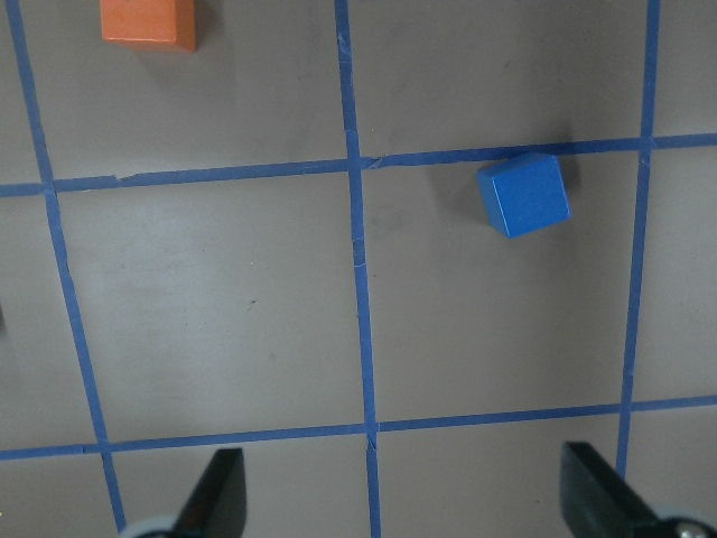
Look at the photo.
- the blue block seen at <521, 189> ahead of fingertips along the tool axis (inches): 8.9
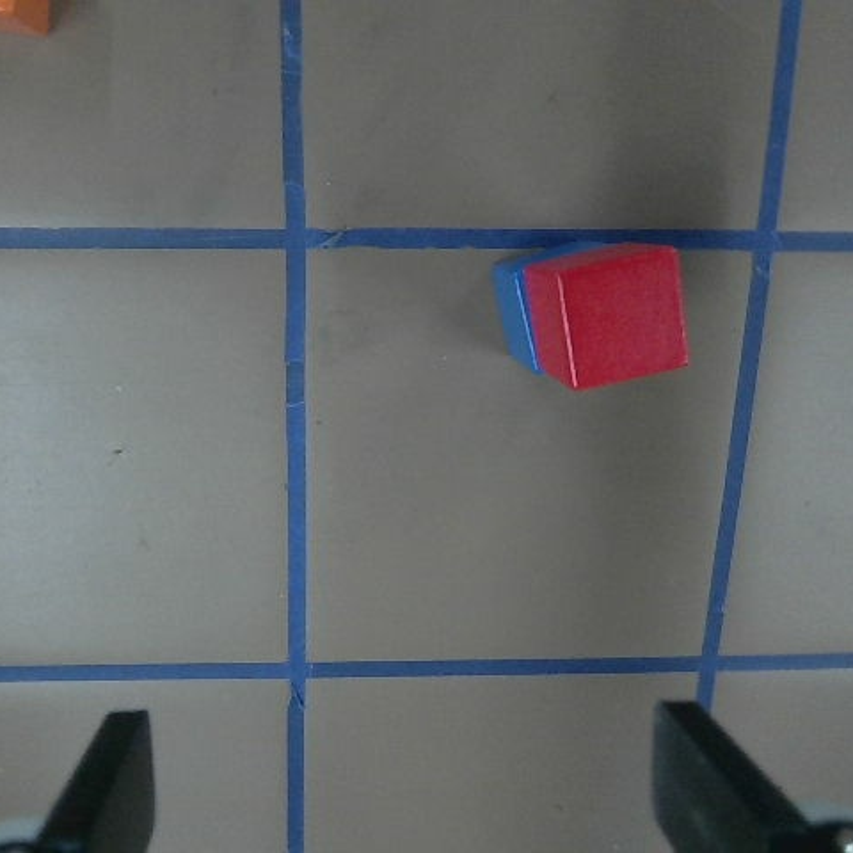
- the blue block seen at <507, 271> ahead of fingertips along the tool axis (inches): 9.3
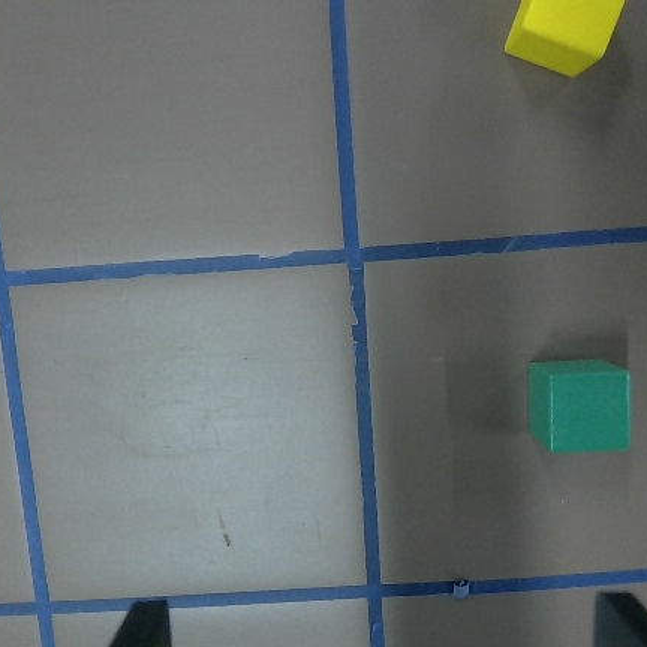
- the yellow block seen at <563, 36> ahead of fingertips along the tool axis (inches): 9.9
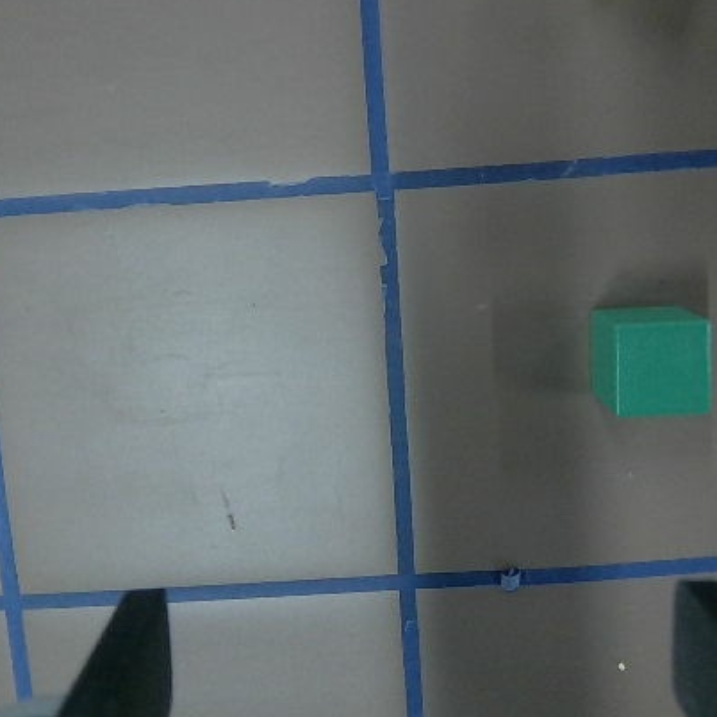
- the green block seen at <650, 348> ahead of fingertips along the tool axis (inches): 10.5
